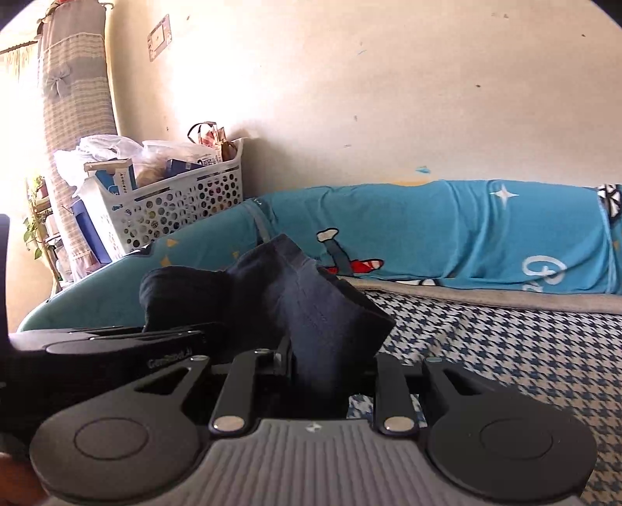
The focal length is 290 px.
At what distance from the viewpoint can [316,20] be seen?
1.558ft

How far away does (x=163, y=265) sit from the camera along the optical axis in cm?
45.7

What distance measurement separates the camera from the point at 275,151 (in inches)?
27.17

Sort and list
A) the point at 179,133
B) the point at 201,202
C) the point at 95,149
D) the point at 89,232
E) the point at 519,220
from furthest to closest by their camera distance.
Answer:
the point at 179,133, the point at 89,232, the point at 201,202, the point at 95,149, the point at 519,220

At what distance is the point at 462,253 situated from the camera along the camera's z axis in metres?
0.429

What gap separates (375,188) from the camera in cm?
51.8

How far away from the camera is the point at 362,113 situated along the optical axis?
533 millimetres

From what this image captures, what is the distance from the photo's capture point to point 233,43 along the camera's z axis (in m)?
0.605

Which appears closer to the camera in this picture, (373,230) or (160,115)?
(373,230)

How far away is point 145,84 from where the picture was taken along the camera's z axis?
0.869 m

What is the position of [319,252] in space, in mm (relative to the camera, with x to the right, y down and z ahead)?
(15, -34, 593)

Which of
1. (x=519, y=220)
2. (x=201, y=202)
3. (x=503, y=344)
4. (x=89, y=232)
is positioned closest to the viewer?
(x=503, y=344)

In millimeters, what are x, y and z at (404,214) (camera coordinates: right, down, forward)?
(160, -94, 480)

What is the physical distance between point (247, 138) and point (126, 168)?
36.7 centimetres

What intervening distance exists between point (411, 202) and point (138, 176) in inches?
20.70

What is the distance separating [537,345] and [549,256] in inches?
6.15

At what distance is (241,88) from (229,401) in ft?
2.658

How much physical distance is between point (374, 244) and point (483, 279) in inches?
8.11

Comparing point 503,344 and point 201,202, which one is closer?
point 503,344

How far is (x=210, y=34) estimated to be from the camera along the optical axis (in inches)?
24.61

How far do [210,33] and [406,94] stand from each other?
2.100 ft

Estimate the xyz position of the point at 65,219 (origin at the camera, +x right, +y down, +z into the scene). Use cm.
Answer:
(-101.1, -20.4, 85.2)

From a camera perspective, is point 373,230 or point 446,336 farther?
point 373,230
